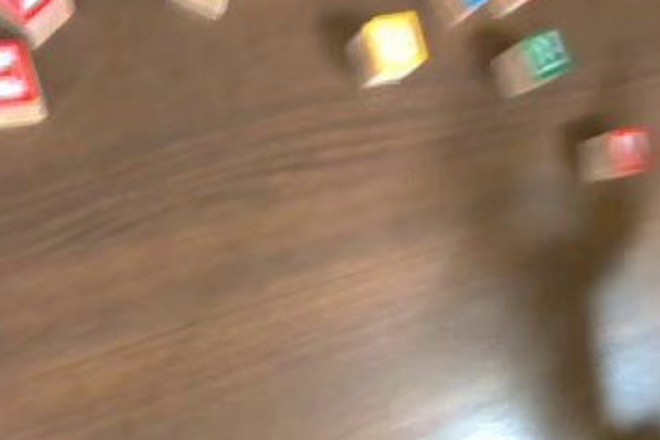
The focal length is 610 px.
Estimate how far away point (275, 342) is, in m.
0.366
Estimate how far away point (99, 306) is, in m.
0.330
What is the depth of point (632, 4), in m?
0.481
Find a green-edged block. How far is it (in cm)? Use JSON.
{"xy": [549, 60], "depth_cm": 41.3}
